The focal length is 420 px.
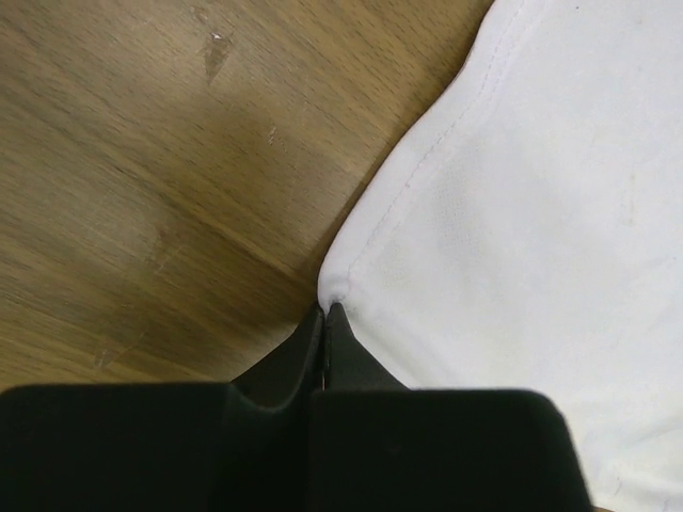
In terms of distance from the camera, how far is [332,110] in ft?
0.438

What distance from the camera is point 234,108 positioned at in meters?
0.125

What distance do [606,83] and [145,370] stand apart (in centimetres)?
20.1

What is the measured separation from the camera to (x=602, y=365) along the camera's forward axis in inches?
8.10

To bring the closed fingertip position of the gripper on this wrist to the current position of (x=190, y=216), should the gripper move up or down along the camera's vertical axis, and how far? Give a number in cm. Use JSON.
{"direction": "up", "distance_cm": 3.3}

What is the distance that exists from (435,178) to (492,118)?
0.030 m

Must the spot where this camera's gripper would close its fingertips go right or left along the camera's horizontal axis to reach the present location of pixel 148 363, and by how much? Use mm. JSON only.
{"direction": "left", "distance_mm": 59}

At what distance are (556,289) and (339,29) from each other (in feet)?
0.452

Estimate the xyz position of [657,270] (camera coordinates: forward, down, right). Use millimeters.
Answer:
(199, 4, 151)

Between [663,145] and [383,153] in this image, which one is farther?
[663,145]

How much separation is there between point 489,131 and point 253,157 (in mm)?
84

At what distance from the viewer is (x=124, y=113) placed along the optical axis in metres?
0.117

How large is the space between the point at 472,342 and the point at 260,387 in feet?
0.400

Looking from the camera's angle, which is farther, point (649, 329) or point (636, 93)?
point (649, 329)

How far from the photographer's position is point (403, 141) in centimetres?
14.3

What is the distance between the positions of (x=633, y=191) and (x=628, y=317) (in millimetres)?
63

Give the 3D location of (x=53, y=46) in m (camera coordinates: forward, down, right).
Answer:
(0.108, -0.056, -0.076)

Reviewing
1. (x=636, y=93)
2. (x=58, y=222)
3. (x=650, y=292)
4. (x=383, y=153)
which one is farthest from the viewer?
(x=650, y=292)

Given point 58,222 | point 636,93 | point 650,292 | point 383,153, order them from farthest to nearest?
point 650,292 > point 636,93 > point 383,153 > point 58,222

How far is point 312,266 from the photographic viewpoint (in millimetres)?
147

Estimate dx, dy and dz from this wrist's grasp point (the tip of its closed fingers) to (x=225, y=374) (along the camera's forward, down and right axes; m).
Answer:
(0.000, 0.022, -0.036)

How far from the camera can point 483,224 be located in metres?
0.160

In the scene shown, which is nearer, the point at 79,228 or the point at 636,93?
the point at 79,228

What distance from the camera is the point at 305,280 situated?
0.148 metres

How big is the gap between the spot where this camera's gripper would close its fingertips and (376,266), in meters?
0.025

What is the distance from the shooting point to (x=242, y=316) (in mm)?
144

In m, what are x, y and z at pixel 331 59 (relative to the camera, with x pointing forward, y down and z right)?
(0.129, -0.063, -0.004)
